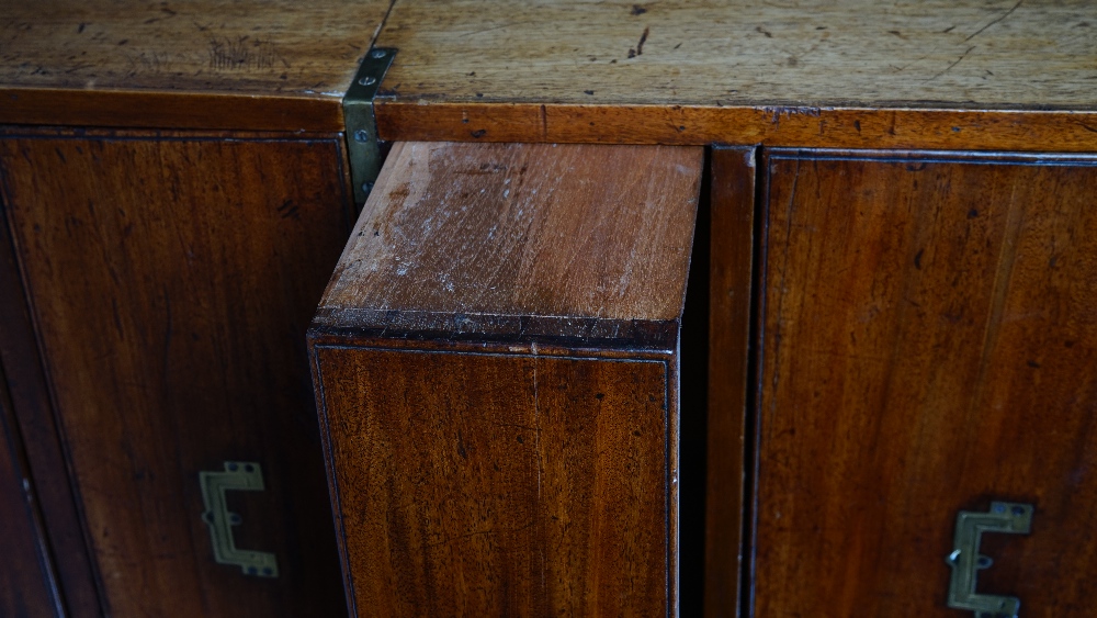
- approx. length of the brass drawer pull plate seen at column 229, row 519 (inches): 3.1
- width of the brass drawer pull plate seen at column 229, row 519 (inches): 1.8
